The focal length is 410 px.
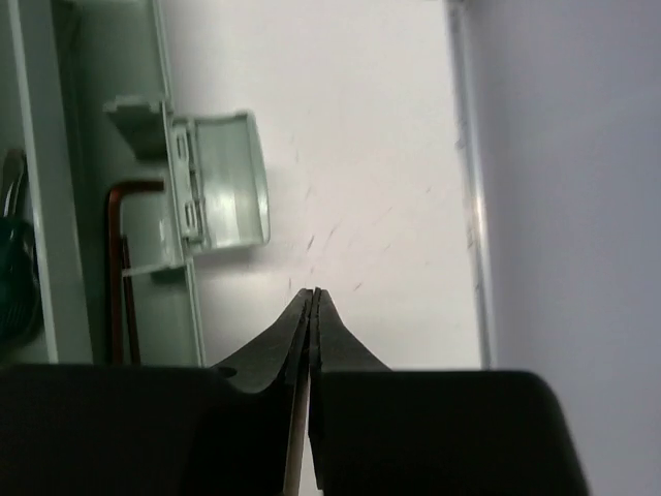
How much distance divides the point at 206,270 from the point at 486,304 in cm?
28.8

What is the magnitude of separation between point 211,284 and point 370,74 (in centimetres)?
25.9

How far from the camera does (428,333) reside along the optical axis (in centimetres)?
40.2

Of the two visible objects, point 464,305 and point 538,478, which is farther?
point 464,305

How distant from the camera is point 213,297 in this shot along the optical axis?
0.352 metres

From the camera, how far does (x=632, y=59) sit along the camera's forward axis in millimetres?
295

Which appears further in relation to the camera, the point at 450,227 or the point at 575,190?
the point at 450,227

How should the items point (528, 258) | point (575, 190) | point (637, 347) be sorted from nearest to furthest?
point (637, 347)
point (575, 190)
point (528, 258)

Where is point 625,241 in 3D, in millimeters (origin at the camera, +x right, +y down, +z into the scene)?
(229, -10, 311)

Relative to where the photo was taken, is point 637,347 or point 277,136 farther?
point 277,136

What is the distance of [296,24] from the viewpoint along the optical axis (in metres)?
0.391

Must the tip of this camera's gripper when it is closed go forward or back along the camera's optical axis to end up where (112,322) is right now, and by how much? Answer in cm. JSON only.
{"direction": "forward", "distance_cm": 14.0}

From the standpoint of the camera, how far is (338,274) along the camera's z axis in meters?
0.382

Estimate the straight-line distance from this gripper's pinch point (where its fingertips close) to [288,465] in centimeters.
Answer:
8.2

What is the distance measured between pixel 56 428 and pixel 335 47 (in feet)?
1.410

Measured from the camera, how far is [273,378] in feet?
0.226

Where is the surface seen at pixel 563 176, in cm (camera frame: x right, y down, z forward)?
(20.9, -7.0, 36.1)

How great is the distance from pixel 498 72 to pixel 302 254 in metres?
0.288

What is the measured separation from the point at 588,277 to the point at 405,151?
0.203 metres

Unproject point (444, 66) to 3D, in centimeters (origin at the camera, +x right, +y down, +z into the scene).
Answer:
(12.2, -20.1, 43.2)

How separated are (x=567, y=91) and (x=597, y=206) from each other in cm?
10.5

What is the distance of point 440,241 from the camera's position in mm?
414

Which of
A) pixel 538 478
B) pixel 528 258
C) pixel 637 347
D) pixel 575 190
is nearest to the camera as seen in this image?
pixel 538 478

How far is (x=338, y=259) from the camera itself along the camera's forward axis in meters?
0.383

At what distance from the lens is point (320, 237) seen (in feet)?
1.248

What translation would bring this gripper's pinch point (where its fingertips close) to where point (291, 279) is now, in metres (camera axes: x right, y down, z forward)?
(-0.029, 0.007, 0.221)

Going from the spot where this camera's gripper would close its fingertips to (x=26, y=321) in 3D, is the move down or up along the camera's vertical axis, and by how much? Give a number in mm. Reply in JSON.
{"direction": "down", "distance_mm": 25}
